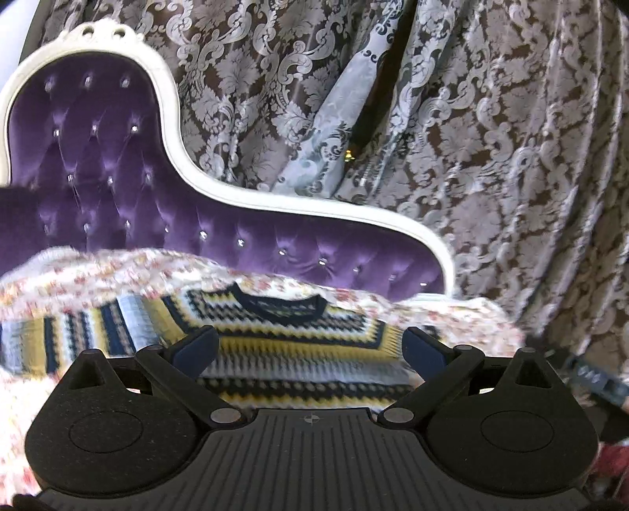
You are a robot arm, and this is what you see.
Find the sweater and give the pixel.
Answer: x=283, y=346
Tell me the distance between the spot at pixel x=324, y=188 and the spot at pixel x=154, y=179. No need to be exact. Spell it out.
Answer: Thirty-eight centimetres
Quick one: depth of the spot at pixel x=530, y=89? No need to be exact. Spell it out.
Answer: Forty-six centimetres
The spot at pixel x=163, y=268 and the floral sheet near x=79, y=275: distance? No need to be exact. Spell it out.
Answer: Eighteen centimetres
